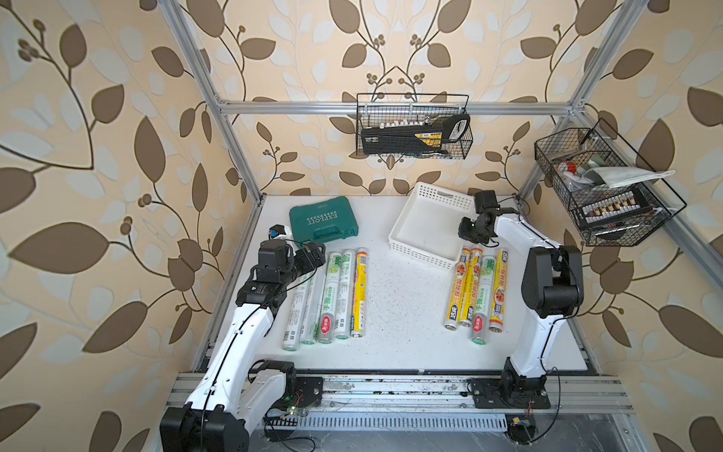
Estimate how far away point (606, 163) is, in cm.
77.1
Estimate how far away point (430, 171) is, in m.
1.151
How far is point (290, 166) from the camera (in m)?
1.134
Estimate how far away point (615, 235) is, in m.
0.692
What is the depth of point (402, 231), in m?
1.103
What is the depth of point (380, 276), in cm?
98.6
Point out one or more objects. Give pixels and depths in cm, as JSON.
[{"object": "white paper sheet", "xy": [613, 176], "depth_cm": 64.8}, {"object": "black bit set holder", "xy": [635, 201], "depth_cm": 66.1}]
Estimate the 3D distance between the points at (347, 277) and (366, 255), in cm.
11.9
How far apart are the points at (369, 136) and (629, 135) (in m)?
0.716
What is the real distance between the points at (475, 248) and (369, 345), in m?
0.507
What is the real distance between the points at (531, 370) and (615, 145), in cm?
66.3
